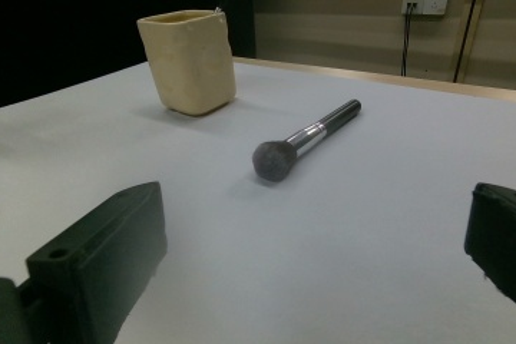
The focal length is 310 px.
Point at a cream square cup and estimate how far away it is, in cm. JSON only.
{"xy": [184, 35], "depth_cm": 32.7}
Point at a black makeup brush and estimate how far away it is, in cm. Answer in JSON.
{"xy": [277, 154], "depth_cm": 25.3}
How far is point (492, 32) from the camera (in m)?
1.21
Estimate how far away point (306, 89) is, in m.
0.44
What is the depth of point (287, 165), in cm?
25.7
